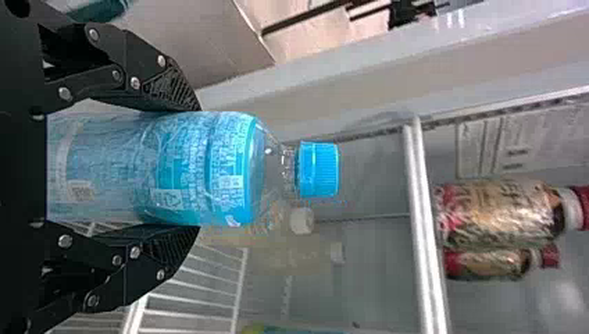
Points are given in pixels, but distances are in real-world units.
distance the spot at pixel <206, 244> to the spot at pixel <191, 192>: 26.6 cm
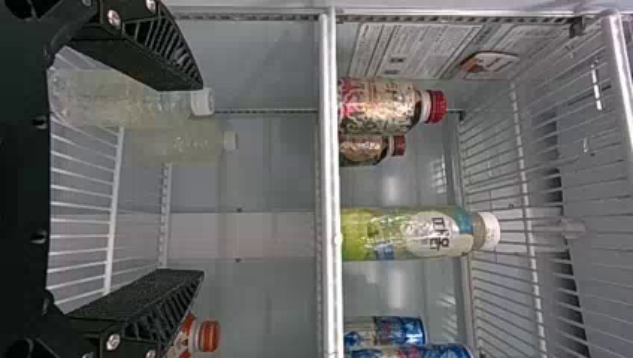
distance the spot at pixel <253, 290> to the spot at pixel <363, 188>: 28.0 cm
